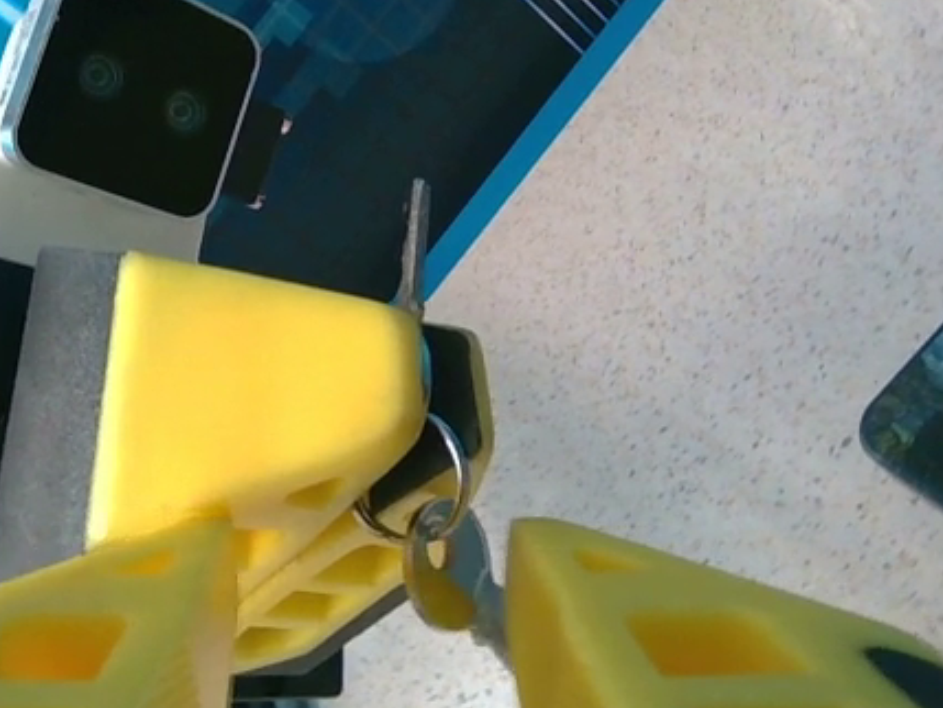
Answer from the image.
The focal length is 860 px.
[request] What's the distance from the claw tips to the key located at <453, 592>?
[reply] 0.4 in
